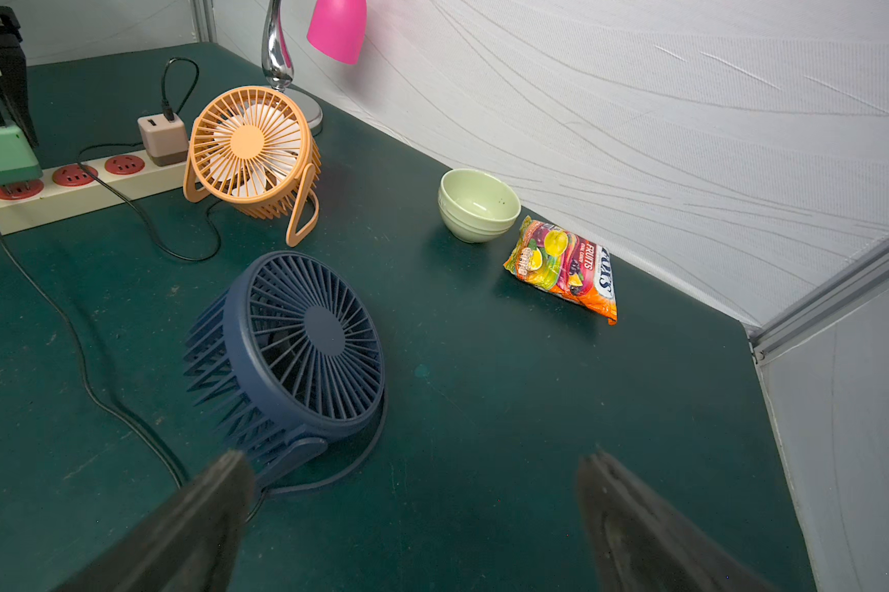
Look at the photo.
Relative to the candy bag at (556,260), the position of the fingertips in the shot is lower.
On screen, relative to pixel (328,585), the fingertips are higher.
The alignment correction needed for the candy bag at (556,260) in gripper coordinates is 0.193 metres right and 0.097 metres down.
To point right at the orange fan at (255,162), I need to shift 0.172 metres left and 0.027 metres up.
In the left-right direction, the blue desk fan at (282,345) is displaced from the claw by 0.082 metres left.
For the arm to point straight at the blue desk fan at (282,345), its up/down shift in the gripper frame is 0.041 metres down.
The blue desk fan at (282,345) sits 0.213 metres from the camera.
